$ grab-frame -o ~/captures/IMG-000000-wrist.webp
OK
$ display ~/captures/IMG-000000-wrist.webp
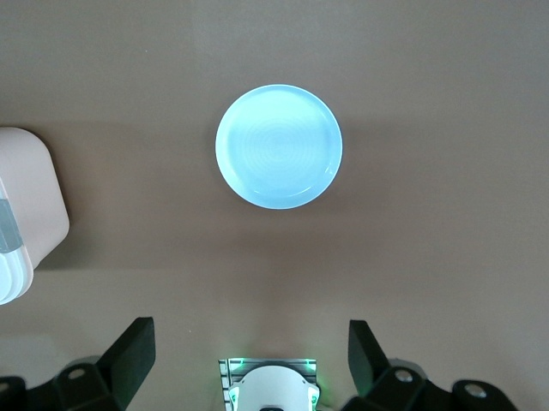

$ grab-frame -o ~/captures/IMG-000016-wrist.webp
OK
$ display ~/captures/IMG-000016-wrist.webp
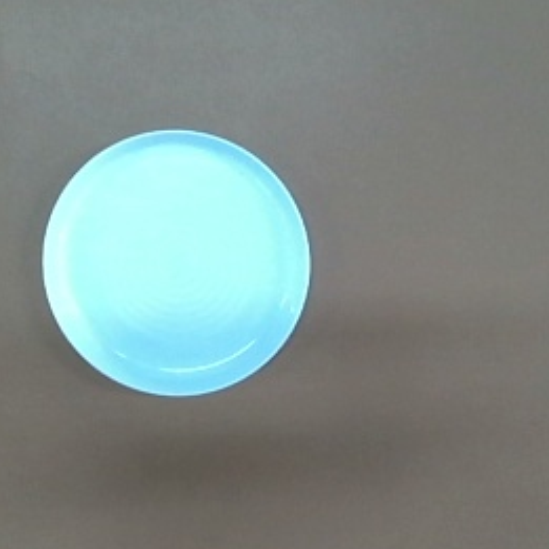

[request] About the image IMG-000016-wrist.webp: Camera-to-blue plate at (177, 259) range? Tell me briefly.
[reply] The blue plate at (177, 259) sits about 0.577 m away.
